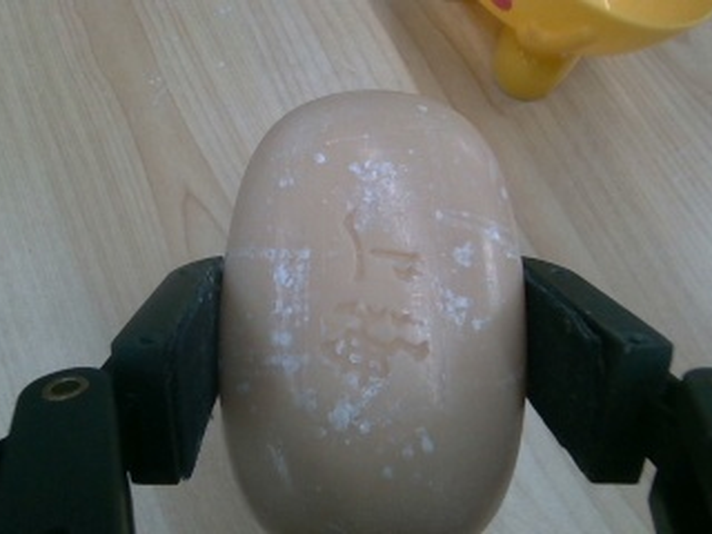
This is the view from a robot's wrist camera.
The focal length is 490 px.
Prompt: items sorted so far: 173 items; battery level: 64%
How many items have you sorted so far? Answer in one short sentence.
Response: I have sorted 173 items so far.

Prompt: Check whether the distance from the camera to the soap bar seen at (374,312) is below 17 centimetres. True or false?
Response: True.

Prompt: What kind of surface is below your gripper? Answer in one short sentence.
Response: It is a light surface with a wood-grain pattern.

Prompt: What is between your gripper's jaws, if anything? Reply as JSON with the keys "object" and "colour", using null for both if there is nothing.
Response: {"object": "soap bar", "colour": "peach-beige"}

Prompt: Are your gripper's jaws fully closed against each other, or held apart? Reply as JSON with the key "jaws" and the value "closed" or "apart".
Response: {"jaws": "apart"}

